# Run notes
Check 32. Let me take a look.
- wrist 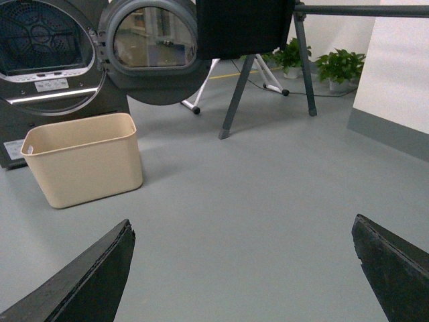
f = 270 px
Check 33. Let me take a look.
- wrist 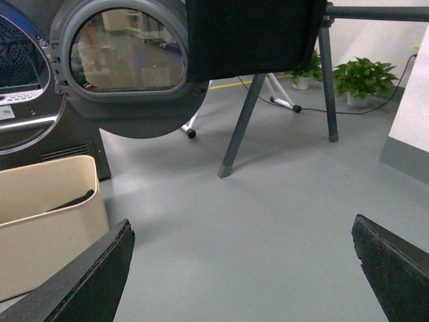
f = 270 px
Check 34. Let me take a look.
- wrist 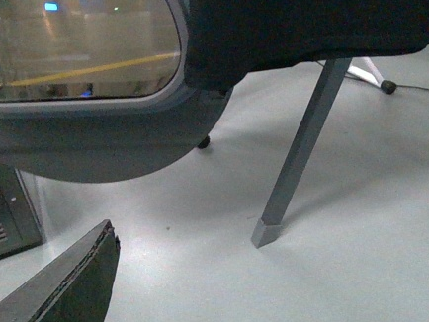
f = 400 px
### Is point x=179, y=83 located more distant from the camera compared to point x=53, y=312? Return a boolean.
true

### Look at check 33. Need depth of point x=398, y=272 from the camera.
77 mm

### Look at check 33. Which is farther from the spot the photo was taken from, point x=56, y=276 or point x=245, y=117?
point x=245, y=117

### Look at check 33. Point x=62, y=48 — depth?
761 mm

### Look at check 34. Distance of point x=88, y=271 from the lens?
85 mm

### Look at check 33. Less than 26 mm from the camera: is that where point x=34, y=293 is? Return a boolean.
false

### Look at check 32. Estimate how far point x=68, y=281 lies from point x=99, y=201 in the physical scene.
1000 mm

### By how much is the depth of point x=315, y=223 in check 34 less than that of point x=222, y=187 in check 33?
162 mm

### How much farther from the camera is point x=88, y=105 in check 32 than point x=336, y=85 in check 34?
482 mm

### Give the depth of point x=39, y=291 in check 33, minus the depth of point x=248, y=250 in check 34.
-772 mm

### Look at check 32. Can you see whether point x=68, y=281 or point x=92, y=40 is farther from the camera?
point x=92, y=40

